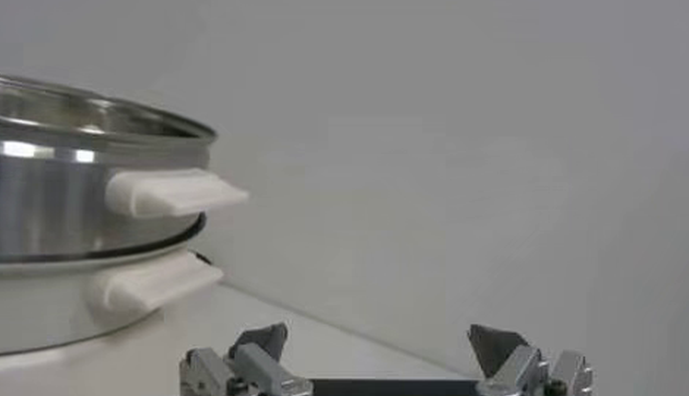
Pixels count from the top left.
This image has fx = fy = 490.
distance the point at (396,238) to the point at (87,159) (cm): 38.0
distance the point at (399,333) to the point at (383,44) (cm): 33.9
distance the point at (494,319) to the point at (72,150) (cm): 45.3
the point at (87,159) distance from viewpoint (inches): 9.9
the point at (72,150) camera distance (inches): 9.6
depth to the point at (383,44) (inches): 22.1
